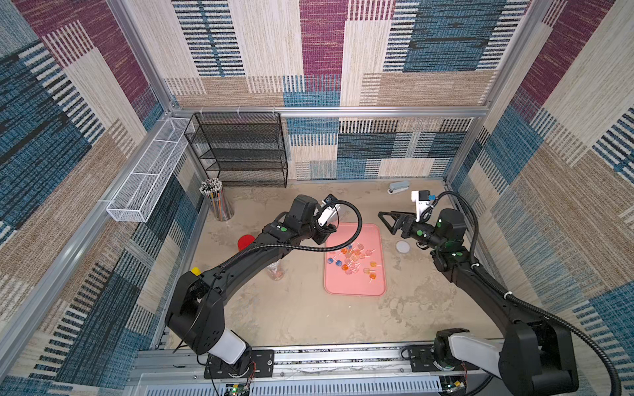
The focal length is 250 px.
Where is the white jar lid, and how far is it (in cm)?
(401, 246), 100.5 cm
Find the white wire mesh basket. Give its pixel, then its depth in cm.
(168, 141), 89.4 cm
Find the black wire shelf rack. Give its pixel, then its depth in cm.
(239, 149), 112.5 cm
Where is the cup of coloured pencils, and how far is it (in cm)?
(213, 188), 95.9 cm
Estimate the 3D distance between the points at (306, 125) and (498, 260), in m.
0.915
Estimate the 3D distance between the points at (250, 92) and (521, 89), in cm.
91.7
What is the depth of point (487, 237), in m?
1.011
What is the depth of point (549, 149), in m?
0.716
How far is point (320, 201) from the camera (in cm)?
115.9
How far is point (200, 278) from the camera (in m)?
0.458
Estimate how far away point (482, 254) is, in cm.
102.8
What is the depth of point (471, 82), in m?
0.905
